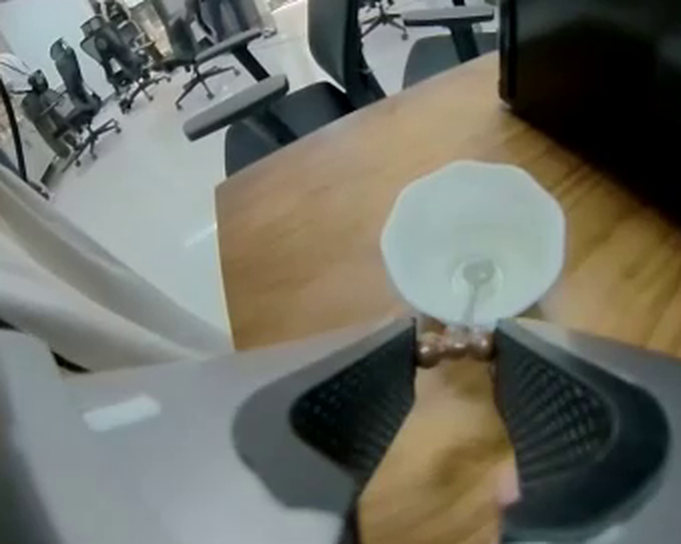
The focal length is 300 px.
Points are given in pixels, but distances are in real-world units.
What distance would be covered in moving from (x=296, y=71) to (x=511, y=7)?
2.826m

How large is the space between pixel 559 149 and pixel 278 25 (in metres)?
4.659

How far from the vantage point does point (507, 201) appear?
0.541 ft

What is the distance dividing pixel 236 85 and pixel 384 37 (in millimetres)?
1546

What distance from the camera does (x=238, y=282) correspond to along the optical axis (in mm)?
323

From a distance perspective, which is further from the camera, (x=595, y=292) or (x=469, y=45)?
(x=469, y=45)

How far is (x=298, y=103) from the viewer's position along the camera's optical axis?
1.027 meters

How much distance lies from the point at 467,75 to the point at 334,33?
468 mm

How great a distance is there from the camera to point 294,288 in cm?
29.3

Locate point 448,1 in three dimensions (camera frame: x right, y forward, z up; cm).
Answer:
(77.4, 182.8, 233.3)

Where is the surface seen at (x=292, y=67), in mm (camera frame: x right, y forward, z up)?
(-581, 2535, 1850)

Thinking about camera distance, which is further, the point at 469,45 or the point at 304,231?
the point at 469,45

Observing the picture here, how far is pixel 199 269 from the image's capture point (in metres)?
1.713

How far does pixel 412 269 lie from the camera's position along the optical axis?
18.0cm

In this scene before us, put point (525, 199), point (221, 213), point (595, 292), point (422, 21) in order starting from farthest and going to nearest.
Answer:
point (422, 21) → point (221, 213) → point (595, 292) → point (525, 199)

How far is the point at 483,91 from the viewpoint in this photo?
318 millimetres

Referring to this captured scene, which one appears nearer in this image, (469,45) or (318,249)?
(318,249)

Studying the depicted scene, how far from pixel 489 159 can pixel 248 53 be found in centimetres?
105.3

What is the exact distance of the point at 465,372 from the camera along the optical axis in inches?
8.01

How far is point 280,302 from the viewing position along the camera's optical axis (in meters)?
0.293

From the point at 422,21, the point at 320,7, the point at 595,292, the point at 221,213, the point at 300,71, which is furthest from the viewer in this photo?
the point at 300,71

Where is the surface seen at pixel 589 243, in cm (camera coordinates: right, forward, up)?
(19.8, 19.2, 1.1)

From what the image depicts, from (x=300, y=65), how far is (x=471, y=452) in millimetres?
3119
